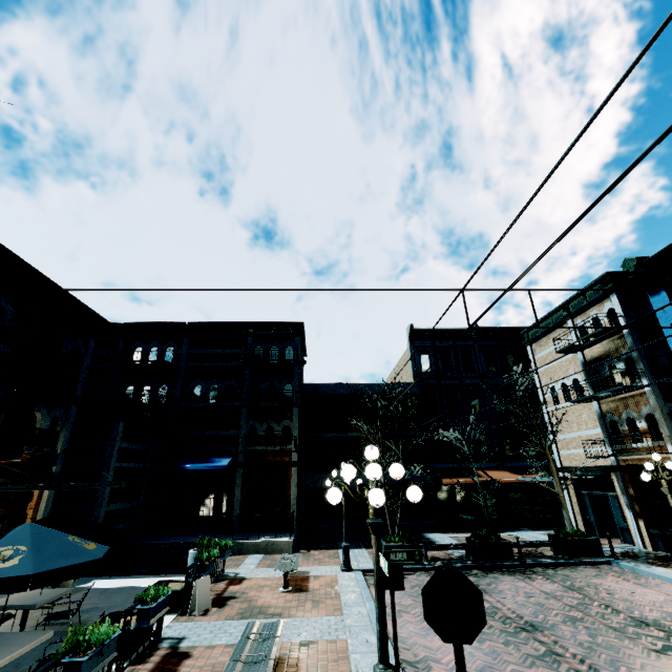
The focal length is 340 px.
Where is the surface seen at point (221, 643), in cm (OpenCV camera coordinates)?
(-245, 655, 716)

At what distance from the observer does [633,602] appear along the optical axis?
9.22 m

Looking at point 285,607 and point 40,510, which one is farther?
point 40,510

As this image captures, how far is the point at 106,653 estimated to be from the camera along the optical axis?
16.9ft

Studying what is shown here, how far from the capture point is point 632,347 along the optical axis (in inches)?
586

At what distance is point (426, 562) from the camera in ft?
41.7

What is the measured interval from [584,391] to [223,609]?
17.1 m

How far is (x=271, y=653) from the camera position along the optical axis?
5527mm

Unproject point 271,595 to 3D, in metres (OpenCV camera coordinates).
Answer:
(-1.92, 7.73, 10.00)

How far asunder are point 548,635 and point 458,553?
24.6ft

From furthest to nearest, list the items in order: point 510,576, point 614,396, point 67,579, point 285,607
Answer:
point 614,396 > point 510,576 > point 285,607 > point 67,579

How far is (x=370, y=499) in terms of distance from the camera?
15.3 ft

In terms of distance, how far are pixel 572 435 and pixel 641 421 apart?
4.39 meters

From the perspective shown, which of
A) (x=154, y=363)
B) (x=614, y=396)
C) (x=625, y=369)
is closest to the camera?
(x=625, y=369)

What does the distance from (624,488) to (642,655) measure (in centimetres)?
1129

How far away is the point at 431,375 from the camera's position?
81.6 feet

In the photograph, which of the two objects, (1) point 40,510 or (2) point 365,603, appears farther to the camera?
(1) point 40,510

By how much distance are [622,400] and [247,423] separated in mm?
19018

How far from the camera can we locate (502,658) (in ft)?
21.6

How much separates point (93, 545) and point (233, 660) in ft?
11.1

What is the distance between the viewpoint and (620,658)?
650 cm

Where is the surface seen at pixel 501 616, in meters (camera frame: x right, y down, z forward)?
(4.18, 7.10, 8.49)
